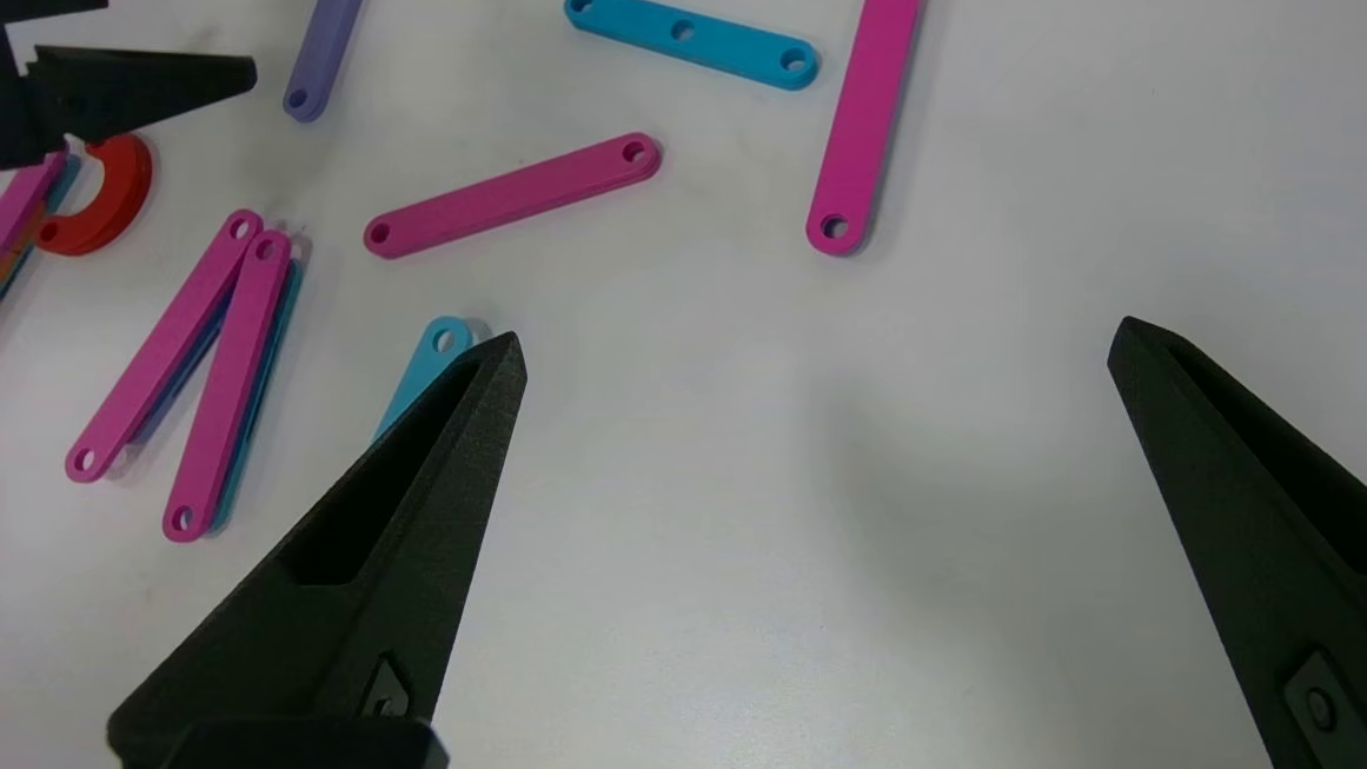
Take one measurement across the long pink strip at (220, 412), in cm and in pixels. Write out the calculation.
Physical span ≈ 12.8 cm
Edges: (180, 542), (277, 233)
Span in pixels = √((277 - 180)² + (542 - 233)²) = 324 px
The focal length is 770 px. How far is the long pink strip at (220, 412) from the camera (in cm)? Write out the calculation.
Distance from the camera = focal length · physical span / span in pixels = 770 · 12.8 / 324 = 30.4 cm
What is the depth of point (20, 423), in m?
0.340
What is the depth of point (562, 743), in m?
0.245
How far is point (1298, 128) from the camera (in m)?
0.248
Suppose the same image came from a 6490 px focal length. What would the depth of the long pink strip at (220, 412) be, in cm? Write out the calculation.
Distance from the camera = focal length · physical span / span in pixels = 6490 · 12.8 / 324 = 256.4 cm
